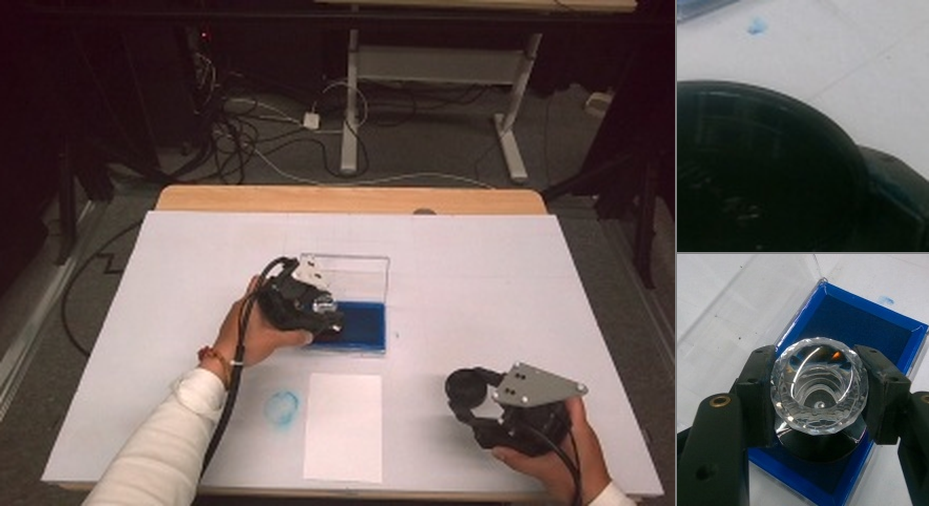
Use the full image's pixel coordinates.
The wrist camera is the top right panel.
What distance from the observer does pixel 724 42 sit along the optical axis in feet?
0.74

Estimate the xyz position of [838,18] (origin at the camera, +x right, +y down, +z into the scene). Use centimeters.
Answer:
(1.6, -5.6, 26.8)

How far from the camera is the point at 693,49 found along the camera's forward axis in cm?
21.6

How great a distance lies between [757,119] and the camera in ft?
0.31

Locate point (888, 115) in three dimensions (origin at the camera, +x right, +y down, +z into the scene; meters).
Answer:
(0.037, -0.004, 0.234)

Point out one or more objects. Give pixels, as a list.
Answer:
- black round cap [715, 191]

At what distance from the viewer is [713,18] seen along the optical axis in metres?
0.23

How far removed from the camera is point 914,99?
0.25 m

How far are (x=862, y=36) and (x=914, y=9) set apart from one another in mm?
48

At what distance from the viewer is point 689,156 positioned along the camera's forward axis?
0.09m

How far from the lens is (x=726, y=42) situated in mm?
227

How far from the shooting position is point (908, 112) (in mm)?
240
